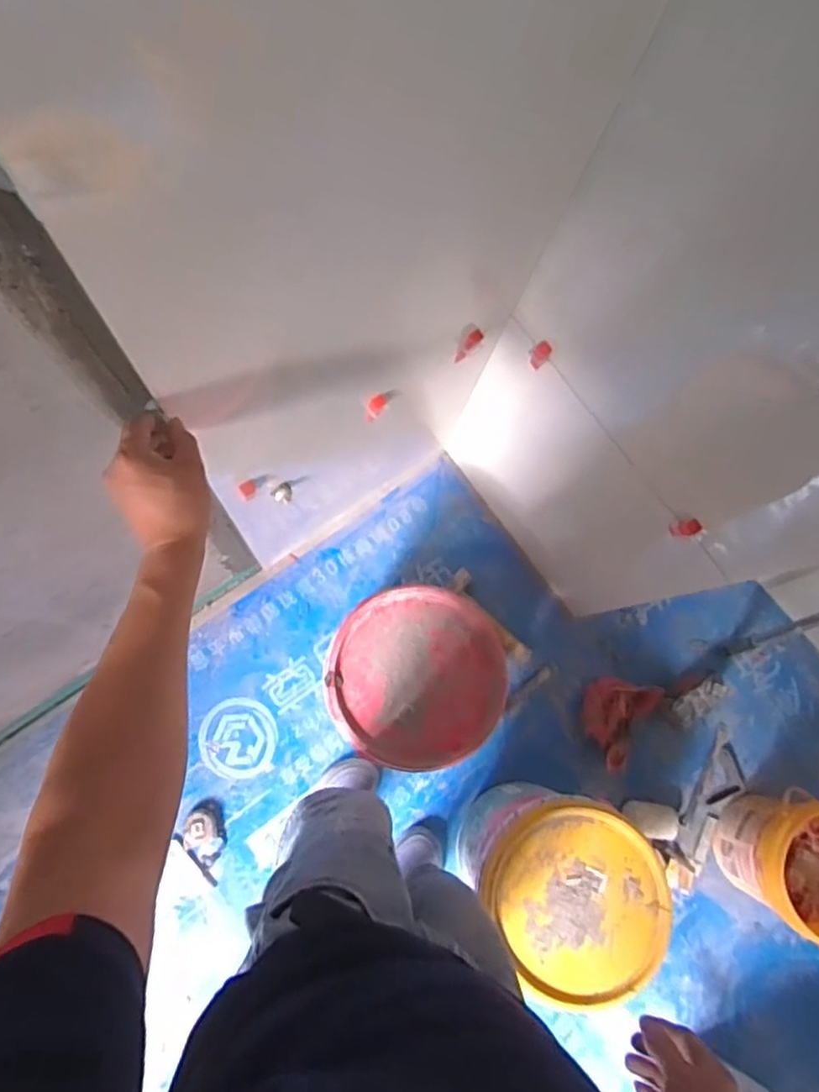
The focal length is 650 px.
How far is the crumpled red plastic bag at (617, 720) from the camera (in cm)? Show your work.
Endpoints: (660, 687), (608, 770)
Real size ≈ 21.0 cm
Size in pixels = √((660 − 608)² + (770 − 687)²) = 98 px
Distance = focal length × real size ÷ size in pixels = 650 × 21.0 ÷ 98 = 139.3 cm
